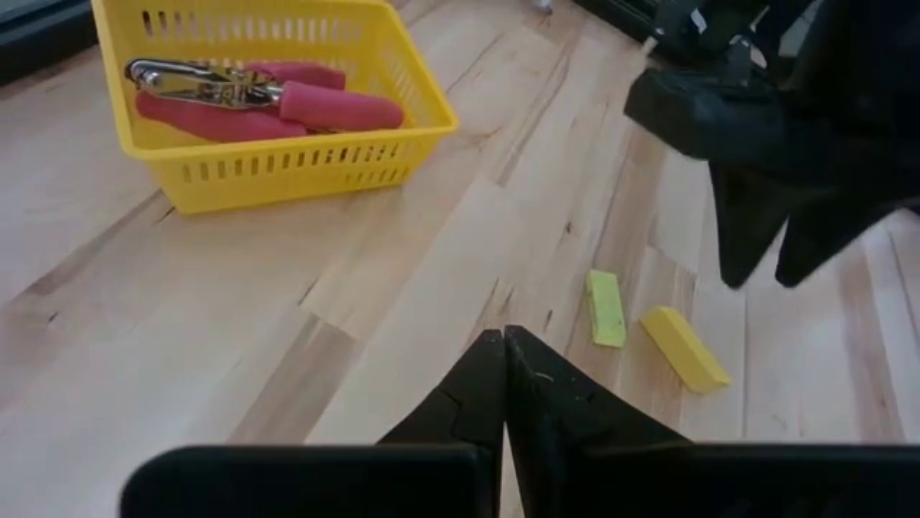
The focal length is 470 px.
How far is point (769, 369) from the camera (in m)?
0.320
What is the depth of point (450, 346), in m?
0.247
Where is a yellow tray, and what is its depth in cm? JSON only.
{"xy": [347, 35], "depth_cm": 29.3}
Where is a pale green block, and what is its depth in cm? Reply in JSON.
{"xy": [608, 324], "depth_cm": 28.4}
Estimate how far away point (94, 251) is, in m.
0.211
